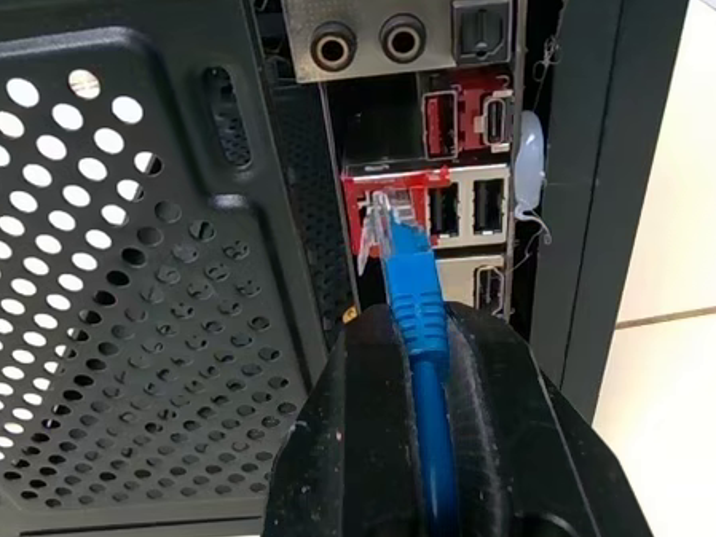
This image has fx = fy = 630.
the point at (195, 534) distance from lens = 195 millimetres
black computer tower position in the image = (58, 236)
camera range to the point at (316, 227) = 130 millimetres
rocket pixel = not in view
